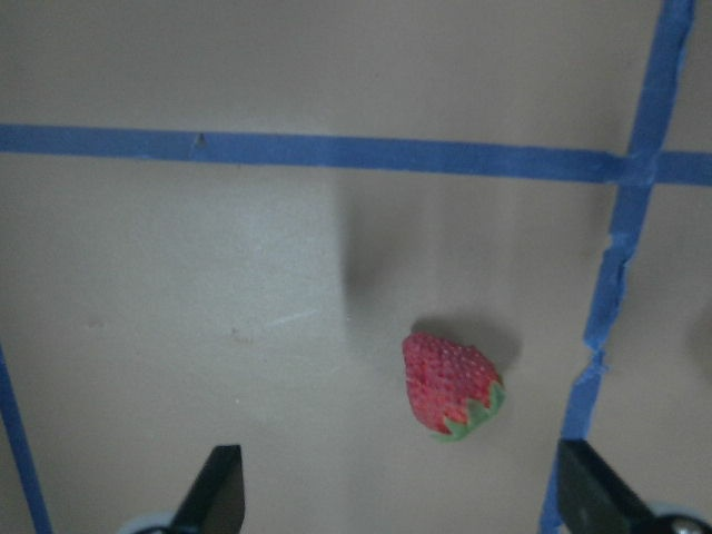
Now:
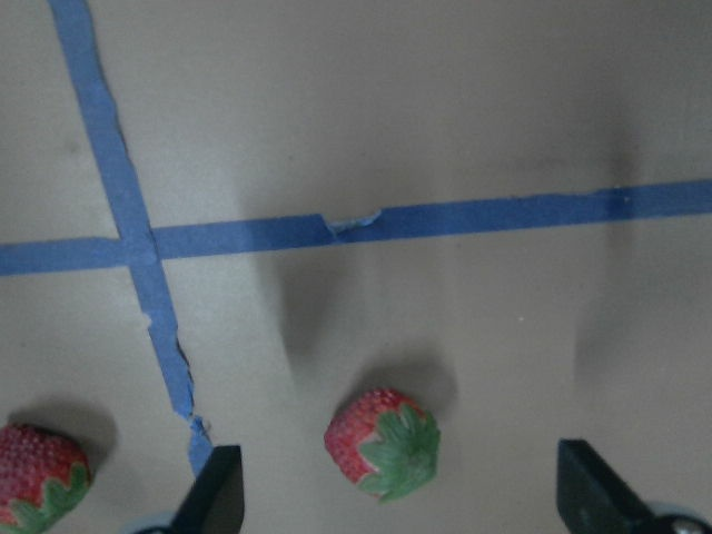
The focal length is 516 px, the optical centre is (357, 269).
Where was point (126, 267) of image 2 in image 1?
[616, 185]
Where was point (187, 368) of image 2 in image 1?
[620, 297]
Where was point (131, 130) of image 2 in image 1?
[694, 52]
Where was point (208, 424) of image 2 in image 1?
[609, 358]
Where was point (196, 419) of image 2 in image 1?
[600, 352]
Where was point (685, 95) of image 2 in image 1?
out of view
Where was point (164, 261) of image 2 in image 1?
[657, 185]
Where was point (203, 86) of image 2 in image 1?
out of view
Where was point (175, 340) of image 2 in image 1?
[623, 267]
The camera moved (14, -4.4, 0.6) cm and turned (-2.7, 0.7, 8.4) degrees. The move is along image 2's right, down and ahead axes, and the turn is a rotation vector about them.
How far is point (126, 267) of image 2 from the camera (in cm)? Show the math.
Match in image 1: (616, 185)
Lens distortion: small
With the camera's turn undone = (616, 185) rotated by (2.7, -0.7, -8.4) degrees = (594, 124)
Shift in x = 594 - 126 = 468 px
Pixels from centre = 594 - 357 = 237 px
Depth = (focal length · move right - pixels from centre · move ahead) / shift = (516 · 14 - 237 · 0.6) / 468 = (7224 - 142.2) / 468 = 7081.8 / 468 = 15.1 cm
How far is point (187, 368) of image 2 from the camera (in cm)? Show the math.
Match in image 1: (620, 297)
Lens distortion: small
With the camera's turn undone = (620, 297) rotated by (2.7, -0.7, -8.4) degrees = (612, 235)
Shift in x = 612 - 187 = 425 px
Pixels from centre = 612 - 357 = 255 px
Depth = (focal length · move right - pixels from centre · move ahead) / shift = (516 · 14 - 255 · 0.6) / 425 = (7224 - 153) / 425 = 7071 / 425 = 16.6 cm
